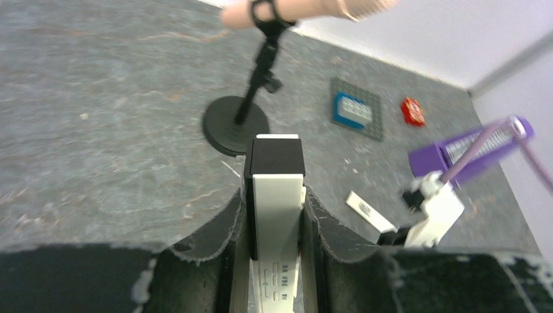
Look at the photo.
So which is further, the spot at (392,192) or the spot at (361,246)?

the spot at (392,192)

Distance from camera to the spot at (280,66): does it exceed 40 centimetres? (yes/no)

yes

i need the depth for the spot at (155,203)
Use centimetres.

37.6 centimetres

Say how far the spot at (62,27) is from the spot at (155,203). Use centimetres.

32.7 centimetres

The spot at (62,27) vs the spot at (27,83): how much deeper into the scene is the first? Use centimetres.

5.8 centimetres

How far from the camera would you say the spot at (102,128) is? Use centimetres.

39.4 centimetres

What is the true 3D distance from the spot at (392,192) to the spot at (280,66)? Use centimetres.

34.4 centimetres

